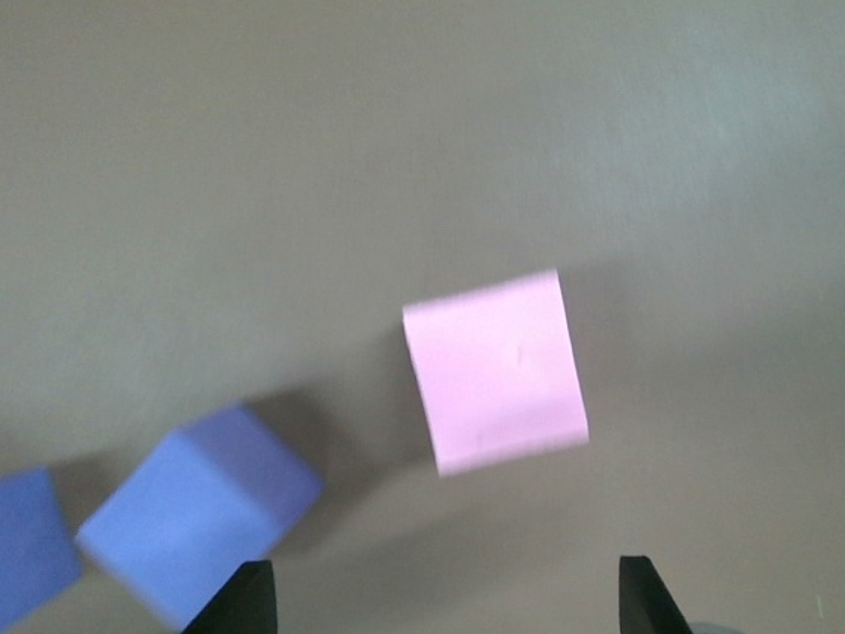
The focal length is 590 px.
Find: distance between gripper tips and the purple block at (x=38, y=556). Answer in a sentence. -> The straight-line distance between the gripper tips and the purple block at (x=38, y=556) is 23.0 centimetres.
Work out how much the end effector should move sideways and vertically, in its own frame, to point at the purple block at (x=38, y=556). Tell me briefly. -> Shift 19.9 centimetres to the left and 4.7 centimetres down.
